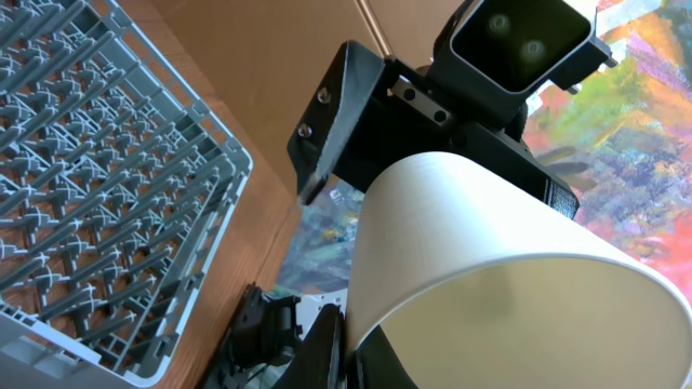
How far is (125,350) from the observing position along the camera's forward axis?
1.430ft

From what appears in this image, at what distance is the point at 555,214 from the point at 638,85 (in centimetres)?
110.5

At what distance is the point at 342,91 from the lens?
14.3 centimetres

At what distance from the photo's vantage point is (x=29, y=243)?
40.5 cm

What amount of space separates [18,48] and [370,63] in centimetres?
59.2

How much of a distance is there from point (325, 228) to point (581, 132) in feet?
2.56

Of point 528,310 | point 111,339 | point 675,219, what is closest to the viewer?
point 528,310

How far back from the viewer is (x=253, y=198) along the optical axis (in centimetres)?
86.8

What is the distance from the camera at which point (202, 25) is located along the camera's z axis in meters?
0.88

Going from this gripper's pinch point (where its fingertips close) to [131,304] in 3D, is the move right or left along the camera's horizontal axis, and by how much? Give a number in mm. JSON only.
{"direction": "left", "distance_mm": 292}

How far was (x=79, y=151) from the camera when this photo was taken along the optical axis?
1.613 ft

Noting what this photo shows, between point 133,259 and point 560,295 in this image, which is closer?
point 560,295

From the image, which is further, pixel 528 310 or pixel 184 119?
pixel 184 119

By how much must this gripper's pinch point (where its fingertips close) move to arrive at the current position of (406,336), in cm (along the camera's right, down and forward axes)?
(2.2, 1.6, 2.7)

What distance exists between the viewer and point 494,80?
164 mm

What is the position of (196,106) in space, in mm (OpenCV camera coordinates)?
(-291, -173, 677)

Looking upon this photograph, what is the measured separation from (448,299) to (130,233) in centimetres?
51.7

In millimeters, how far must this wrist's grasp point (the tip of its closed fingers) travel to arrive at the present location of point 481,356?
56

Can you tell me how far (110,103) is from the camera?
1.899 ft

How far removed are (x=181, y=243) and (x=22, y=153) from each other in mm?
235

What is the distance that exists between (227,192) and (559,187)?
595mm

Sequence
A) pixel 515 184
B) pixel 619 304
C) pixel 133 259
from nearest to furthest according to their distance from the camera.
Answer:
pixel 619 304, pixel 515 184, pixel 133 259

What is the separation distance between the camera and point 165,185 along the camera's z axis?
600 millimetres

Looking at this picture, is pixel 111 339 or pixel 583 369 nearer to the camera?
pixel 583 369

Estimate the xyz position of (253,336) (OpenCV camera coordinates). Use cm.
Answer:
(-14.1, 21.4, 53.0)

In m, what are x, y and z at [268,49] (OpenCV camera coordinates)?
(-0.198, -0.370, 0.885)

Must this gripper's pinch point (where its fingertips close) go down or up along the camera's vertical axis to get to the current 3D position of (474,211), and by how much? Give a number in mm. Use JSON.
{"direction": "up", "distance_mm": 30}
